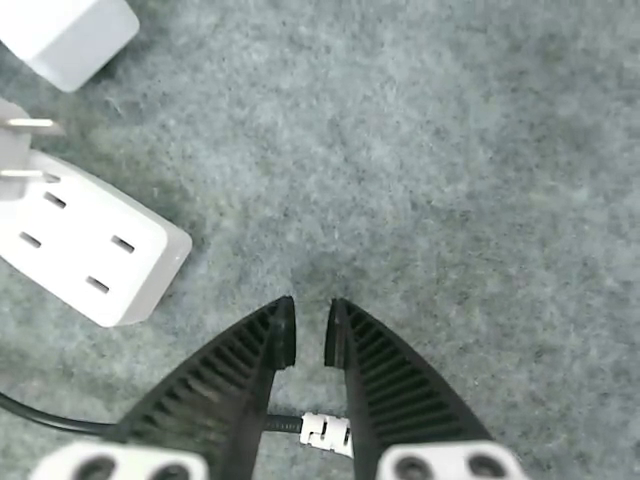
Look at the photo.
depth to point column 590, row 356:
15.0 cm
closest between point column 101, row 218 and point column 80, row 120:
point column 101, row 218
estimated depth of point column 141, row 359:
13.9 cm
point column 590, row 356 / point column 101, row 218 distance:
15.6 cm
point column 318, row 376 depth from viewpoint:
14.4 cm
